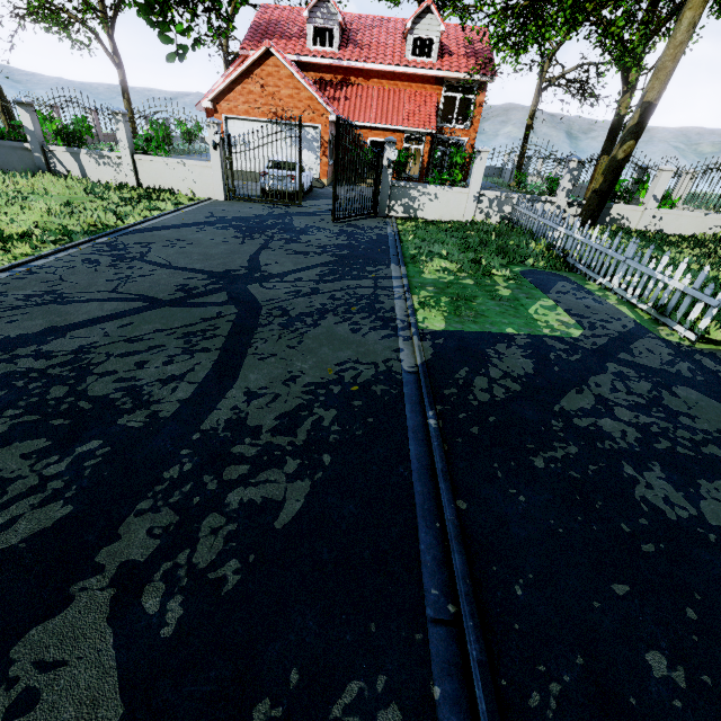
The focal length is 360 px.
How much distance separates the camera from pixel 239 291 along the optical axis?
6.32 m

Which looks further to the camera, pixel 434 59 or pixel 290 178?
pixel 434 59

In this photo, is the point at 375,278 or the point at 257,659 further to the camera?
the point at 375,278

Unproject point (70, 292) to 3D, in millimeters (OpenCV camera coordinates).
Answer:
(-4580, -1076, 5691)

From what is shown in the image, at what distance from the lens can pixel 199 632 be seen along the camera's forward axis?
205 centimetres

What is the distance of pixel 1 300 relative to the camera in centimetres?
526

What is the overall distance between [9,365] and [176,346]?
1.66m

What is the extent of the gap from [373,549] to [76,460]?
8.28 ft

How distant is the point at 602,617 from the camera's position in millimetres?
2266

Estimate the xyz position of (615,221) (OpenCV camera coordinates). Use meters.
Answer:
(9.77, -5.33, 13.80)

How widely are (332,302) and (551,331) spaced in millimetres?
3631

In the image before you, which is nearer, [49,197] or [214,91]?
[49,197]

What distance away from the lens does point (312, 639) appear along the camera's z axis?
207 centimetres

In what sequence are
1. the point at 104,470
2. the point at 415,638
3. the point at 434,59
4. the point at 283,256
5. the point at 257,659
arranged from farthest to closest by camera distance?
the point at 434,59
the point at 283,256
the point at 104,470
the point at 415,638
the point at 257,659

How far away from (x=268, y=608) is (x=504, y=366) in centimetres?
387

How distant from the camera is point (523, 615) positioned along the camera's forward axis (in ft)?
7.44

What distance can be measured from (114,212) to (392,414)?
10251 mm

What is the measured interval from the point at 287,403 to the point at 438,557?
2063 mm

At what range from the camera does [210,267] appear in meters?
7.22

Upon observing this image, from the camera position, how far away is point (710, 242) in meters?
12.6

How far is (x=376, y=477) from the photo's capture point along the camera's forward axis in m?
3.12

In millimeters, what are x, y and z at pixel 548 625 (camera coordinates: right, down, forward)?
(1156, 1636, 2223)

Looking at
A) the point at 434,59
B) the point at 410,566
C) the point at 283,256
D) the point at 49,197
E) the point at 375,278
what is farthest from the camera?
the point at 434,59
